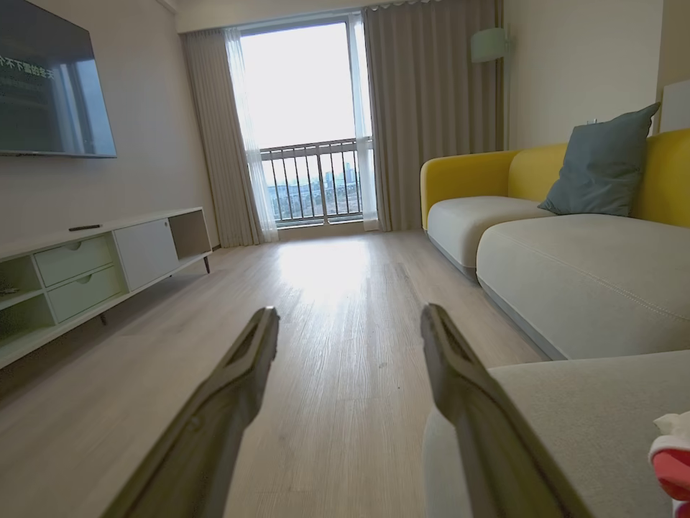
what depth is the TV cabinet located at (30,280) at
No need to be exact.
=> It's about 4 feet away.
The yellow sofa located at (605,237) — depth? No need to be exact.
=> It's 3 feet away.
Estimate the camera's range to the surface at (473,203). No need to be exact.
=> About 7 feet.
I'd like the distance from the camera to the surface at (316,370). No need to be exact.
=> 4 feet or so.
